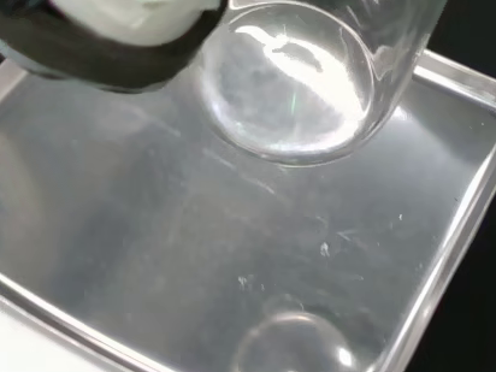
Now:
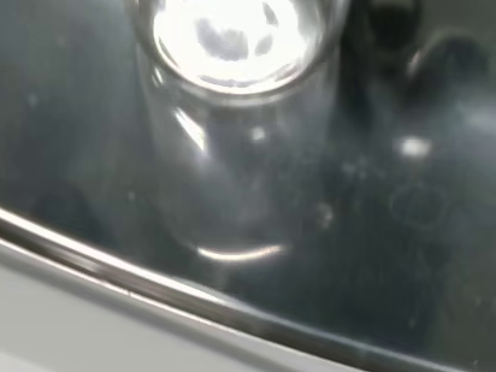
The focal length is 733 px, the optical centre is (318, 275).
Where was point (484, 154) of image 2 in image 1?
[336, 282]
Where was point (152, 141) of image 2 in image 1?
[123, 252]
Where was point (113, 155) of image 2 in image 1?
[97, 259]
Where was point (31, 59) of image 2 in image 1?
[59, 194]
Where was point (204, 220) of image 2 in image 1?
[144, 306]
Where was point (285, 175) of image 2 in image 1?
[203, 282]
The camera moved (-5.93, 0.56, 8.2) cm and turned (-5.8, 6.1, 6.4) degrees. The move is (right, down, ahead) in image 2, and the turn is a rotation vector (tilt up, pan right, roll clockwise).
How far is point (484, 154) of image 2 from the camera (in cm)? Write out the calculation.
In image 1: (336, 282)
Lens distortion: small
Without the rotation = (336, 282) rotated by (5.8, -6.1, -6.4) degrees = (254, 210)
Shift in x = 254 - 484 = -230 px
Pixels from centre = 254 - 318 = -64 px
Depth = (focal length × move right - pixels from centre × move ahead) / shift = (733 × (-5.93) - (-64) × 8.2) / (-230) = (-4346.69 - (-524.8)) / (-230) = -3821.89 / (-230) = 16.6 cm
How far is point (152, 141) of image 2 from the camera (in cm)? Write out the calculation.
In image 1: (123, 252)
Lens distortion: small
Without the rotation = (123, 252) rotated by (5.8, -6.1, -6.4) degrees = (29, 203)
Shift in x = 29 - 152 = -123 px
Pixels from centre = 29 - 318 = -289 px
Depth = (focal length × move right - pixels from centre × move ahead) / shift = (733 × (-5.93) - (-289) × 8.2) / (-123) = (-4346.69 - (-2369.8)) / (-123) = -1976.89 / (-123) = 16.1 cm
